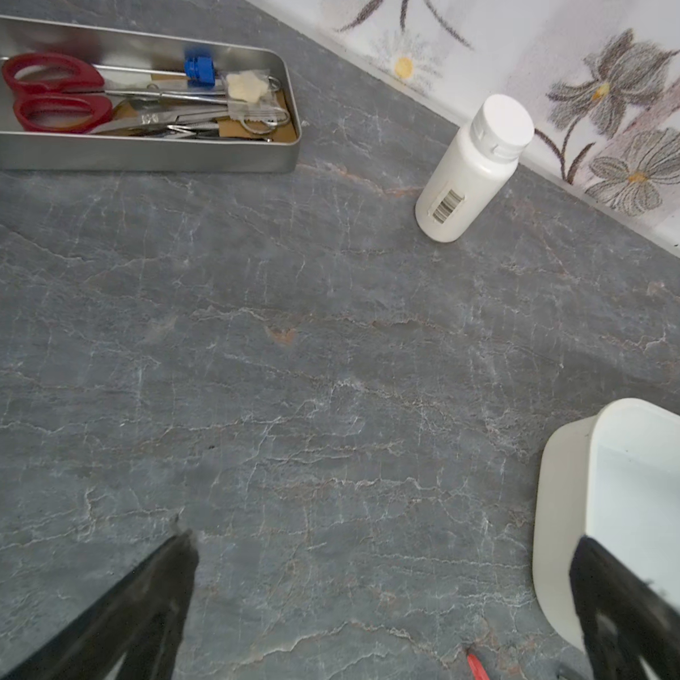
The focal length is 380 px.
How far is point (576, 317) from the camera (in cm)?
36.4
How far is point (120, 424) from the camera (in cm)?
21.7
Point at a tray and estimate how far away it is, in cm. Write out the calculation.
Pixel: (127, 55)
Endpoints: (124, 170), (130, 31)
Apparent size = √((130 - 124)² + (170 - 31)²) = 139 px
Actual size ≈ 9.9 cm
Distance = focal length × actual size / apparent size = 380 × 9.9 / 139 = 27.1 cm
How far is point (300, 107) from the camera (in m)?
0.330
